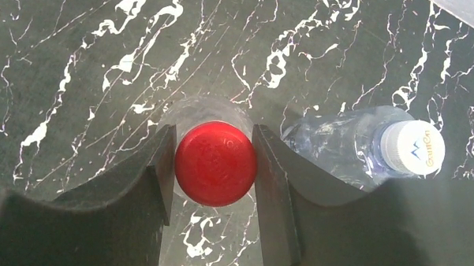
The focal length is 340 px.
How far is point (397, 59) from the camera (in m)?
0.408
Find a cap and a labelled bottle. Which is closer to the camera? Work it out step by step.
Cap: at (215, 155), depth ~ 12.9 cm
Labelled bottle: at (371, 145), depth ~ 21.5 cm
Compare the depths: 12.9 < 21.5
Closer: cap
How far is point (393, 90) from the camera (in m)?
0.402
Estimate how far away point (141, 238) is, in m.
0.077
